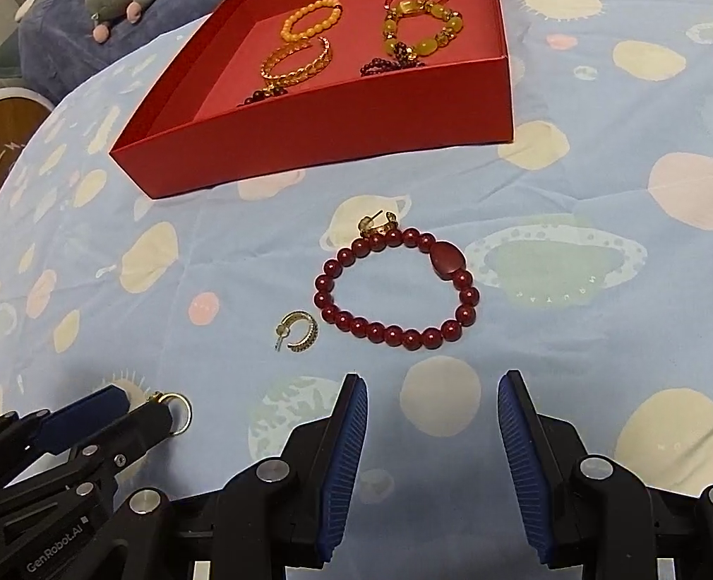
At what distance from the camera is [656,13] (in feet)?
0.676

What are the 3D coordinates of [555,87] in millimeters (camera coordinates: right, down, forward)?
(104, -110, 200)

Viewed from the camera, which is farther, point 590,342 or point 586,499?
point 590,342

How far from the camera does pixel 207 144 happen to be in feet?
0.736

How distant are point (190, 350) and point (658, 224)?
0.221m

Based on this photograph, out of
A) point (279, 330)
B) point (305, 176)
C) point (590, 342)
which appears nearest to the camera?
point (590, 342)

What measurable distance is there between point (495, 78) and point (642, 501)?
164 mm

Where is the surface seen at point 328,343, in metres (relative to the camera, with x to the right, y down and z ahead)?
(-0.012, 0.022, 0.178)

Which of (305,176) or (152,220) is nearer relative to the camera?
(305,176)

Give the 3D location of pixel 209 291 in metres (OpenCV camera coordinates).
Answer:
(-0.077, 0.001, 0.218)

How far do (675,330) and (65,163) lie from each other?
56.4 centimetres

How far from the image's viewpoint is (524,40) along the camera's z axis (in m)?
0.226

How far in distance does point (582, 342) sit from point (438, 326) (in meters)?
0.054

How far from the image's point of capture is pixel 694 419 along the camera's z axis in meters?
0.110

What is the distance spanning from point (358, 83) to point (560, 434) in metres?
0.159

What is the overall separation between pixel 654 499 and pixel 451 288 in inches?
4.58

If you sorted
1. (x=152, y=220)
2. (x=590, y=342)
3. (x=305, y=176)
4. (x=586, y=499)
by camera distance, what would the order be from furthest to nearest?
(x=152, y=220) → (x=305, y=176) → (x=590, y=342) → (x=586, y=499)

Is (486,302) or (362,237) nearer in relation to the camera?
(486,302)

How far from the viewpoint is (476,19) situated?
10.02 inches

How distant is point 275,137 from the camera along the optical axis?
0.215 meters

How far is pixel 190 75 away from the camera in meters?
0.304

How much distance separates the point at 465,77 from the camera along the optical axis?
164 millimetres

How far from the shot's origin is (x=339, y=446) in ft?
0.304
